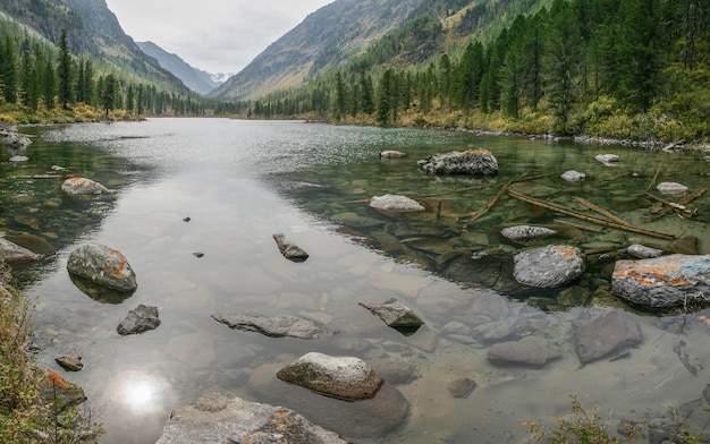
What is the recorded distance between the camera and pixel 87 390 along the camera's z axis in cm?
704

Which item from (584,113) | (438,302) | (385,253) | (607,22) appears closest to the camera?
(438,302)

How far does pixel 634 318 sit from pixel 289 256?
30.1 ft

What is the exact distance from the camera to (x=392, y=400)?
694 cm

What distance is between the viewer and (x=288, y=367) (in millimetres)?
7527

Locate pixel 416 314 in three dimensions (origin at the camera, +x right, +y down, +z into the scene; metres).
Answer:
(1.42, 2.12, 9.95)

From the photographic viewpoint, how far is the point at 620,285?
1057cm

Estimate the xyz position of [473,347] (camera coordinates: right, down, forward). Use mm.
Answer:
(2336, 2470, 8539)

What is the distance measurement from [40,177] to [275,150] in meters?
27.6

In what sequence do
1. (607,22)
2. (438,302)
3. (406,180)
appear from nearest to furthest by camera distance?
1. (438,302)
2. (406,180)
3. (607,22)

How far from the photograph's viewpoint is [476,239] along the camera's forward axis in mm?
15320

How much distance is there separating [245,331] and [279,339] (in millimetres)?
829

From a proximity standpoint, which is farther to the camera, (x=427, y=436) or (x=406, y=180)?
(x=406, y=180)

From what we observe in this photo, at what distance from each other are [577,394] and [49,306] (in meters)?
11.0

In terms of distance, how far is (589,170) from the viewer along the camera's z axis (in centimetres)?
3162

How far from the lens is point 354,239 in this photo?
15.5 meters

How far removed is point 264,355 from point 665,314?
872cm

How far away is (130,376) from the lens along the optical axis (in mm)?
7469

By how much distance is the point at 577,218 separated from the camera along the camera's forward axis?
17766mm

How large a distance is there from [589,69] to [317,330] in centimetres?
8442

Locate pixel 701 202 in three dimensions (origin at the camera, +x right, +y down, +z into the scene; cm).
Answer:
(1613, -92, 2017)

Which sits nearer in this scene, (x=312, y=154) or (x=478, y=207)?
(x=478, y=207)

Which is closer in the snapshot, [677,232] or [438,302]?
[438,302]
